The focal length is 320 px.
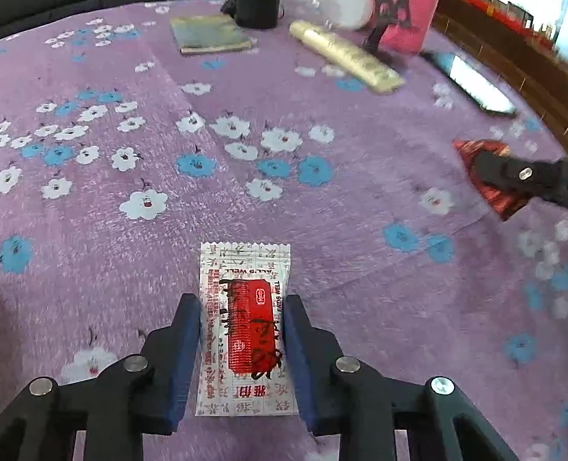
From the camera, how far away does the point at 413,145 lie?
241mm

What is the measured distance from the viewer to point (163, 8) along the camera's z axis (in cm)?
37.1

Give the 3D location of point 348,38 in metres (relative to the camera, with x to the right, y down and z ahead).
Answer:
(0.097, -0.259, 0.374)

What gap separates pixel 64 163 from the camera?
0.172 meters

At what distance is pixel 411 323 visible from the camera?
15.2 cm

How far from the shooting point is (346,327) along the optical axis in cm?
14.6

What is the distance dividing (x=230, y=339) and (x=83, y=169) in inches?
5.78

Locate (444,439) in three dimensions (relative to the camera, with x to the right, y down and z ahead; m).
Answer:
(0.035, 0.043, 0.050)

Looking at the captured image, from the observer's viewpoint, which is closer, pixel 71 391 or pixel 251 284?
pixel 71 391

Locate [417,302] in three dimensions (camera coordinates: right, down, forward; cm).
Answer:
(7.3, 3.9, 16.0)

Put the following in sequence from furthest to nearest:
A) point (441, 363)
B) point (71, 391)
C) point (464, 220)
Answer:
point (464, 220), point (441, 363), point (71, 391)

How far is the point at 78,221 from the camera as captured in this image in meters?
0.151

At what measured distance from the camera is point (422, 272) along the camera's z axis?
17.2cm

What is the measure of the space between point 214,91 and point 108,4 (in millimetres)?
1116

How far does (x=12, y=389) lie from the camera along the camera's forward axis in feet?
0.306

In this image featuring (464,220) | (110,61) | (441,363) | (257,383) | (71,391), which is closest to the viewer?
(71,391)

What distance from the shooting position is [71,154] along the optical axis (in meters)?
0.178

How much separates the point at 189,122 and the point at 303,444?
0.684 ft

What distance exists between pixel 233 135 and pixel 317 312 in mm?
130

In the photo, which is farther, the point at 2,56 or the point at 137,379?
the point at 2,56

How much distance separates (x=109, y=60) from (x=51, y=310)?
0.273 meters

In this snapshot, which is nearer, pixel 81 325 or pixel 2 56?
pixel 81 325

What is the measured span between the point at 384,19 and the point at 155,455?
425 millimetres
